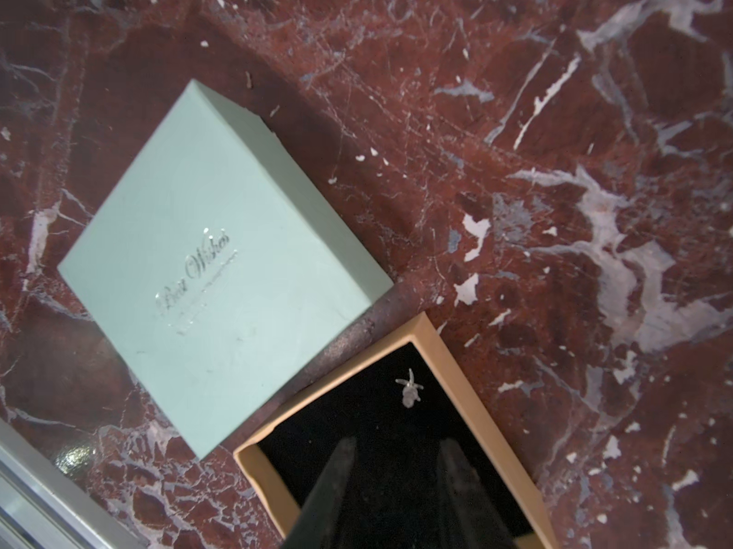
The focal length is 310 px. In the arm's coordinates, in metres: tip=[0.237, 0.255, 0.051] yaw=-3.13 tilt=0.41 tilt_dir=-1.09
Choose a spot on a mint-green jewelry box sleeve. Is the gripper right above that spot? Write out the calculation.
Mint-green jewelry box sleeve: pixel (219, 273)
Spot straight below the gripper: (407, 417)
Gap right in the picture ≈ -0.063 m
Gap up in the picture ≈ 0.050 m
Picture right, in the arm's axes = (cos(yaw), sin(yaw)) = (cos(-3.13), sin(-3.13)) = (-1.000, -0.012)
Picture up, in the arm's axes = (-sin(yaw), cos(yaw)) = (0.012, -1.000)
Move = gap right * picture right + gap up * picture up = -0.063 * (-1.000, -0.012) + 0.050 * (0.012, -1.000) = (0.064, -0.049) m
New position = tip + move = (0.237, 0.255) + (0.064, -0.049) = (0.301, 0.206) m
Distance to move = sqrt(0.064^2 + (-0.049)^2) = 0.081 m
Lined up (within 0.02 m)? 0.081 >= 0.02, so no
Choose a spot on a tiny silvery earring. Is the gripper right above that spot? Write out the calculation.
Tiny silvery earring: pixel (409, 393)
Spot straight below the gripper: (407, 417)
Gap right in the picture ≈ 0.001 m
Gap up in the picture ≈ 0.009 m
Picture right, in the arm's axes = (cos(yaw), sin(yaw)) = (cos(-3.13), sin(-3.13)) = (-1.000, -0.012)
Picture up, in the arm's axes = (-sin(yaw), cos(yaw)) = (0.012, -1.000)
Move = gap right * picture right + gap up * picture up = 0.001 * (-1.000, -0.012) + 0.009 * (0.012, -1.000) = (-0.001, -0.009) m
New position = tip + move = (0.237, 0.255) + (-0.001, -0.009) = (0.236, 0.246) m
Distance to move = sqrt((-0.001)^2 + (-0.009)^2) = 0.009 m
Lined up (within 0.02 m)? 0.009 < 0.02, so yes
